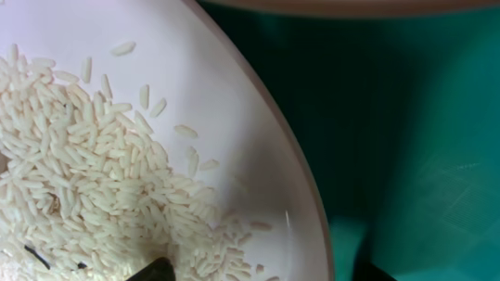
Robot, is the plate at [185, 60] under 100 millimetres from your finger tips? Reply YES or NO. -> YES.
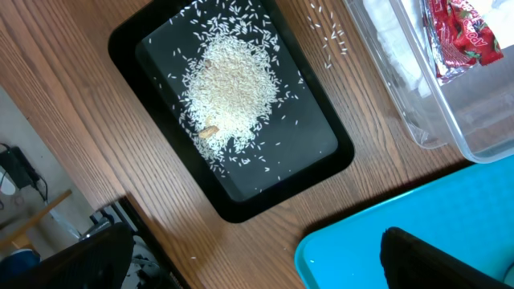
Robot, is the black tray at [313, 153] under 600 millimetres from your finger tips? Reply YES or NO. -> YES.
